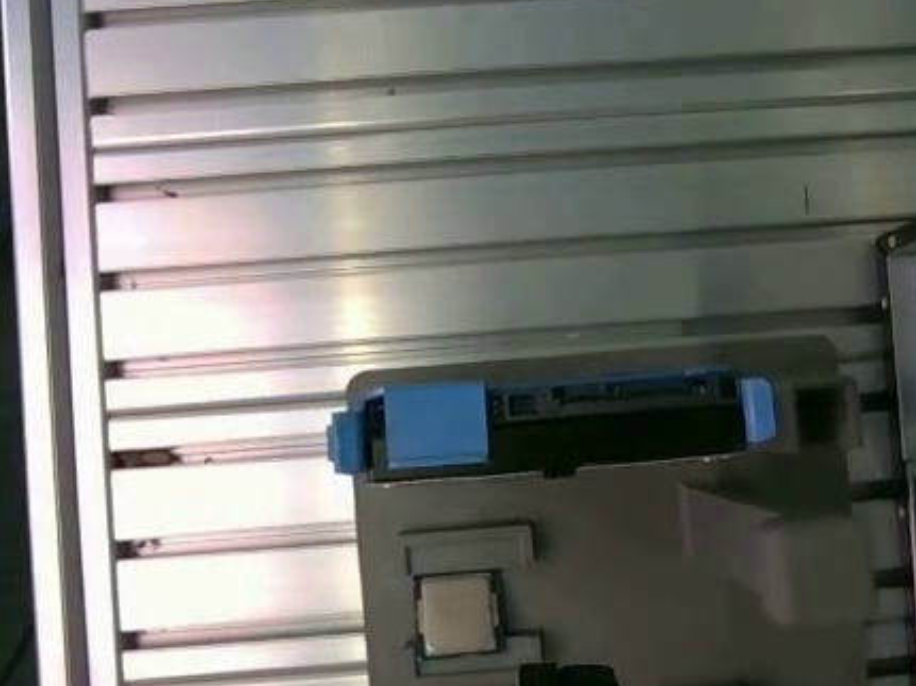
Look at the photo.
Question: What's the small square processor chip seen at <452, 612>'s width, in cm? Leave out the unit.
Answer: 3.4

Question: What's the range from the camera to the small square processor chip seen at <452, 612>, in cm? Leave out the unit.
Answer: 35.8

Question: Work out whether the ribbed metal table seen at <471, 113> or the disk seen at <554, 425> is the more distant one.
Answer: ribbed metal table

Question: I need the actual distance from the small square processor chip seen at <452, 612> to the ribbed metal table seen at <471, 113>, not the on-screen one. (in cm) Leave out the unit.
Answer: 22.2

